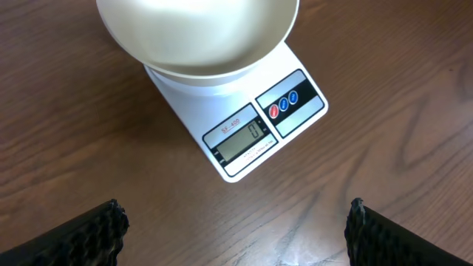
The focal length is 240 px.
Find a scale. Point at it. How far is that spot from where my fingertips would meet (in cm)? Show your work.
Where the fingertips would meet: pixel (235, 218), depth ~ 9.5 cm
Scale: pixel (242, 123), depth ~ 26.4 cm
Forward = object depth - fingertip depth = 26.4 - 9.5 = 16.9 cm
Right of the fingertips ~ 0.5 cm
Down from the fingertips ~ -4.5 cm
Distance = sqrt(forward**2 + right**2 + down**2) = sqrt(16.9**2 + 0.5**2 + (-4.5)**2) = 17.5 cm
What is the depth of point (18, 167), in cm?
25.1
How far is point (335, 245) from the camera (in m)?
0.269
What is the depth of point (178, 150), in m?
0.271
